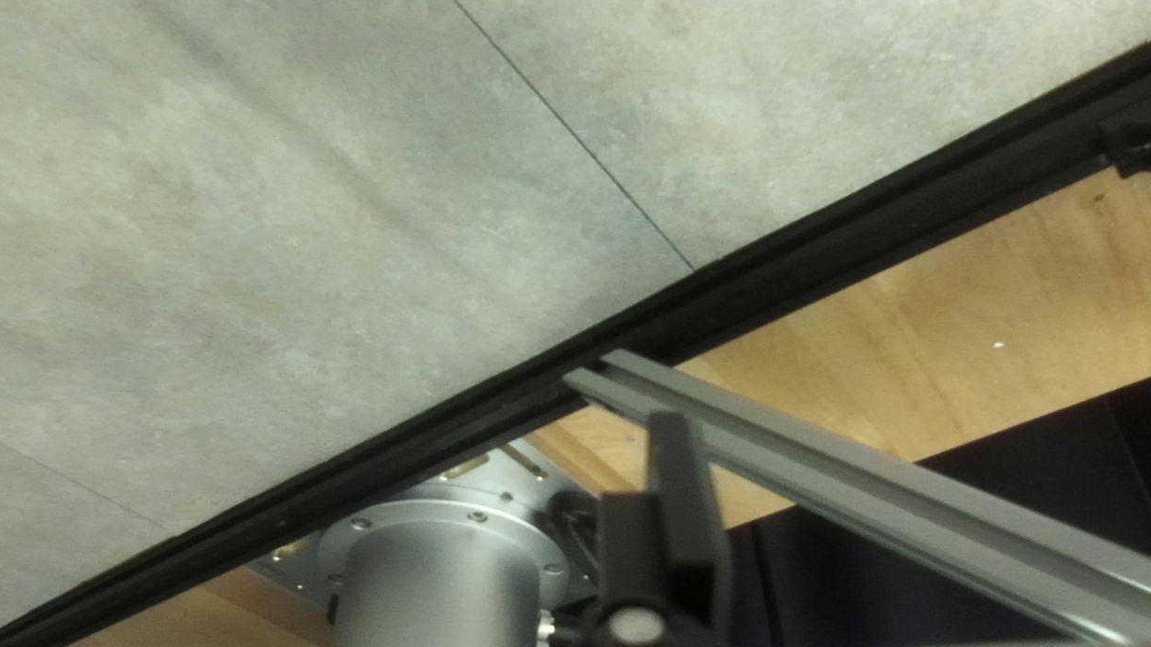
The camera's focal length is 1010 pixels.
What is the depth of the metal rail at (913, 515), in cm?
25.5
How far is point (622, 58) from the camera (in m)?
0.29
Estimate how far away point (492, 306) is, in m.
0.37
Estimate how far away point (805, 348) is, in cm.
37.6
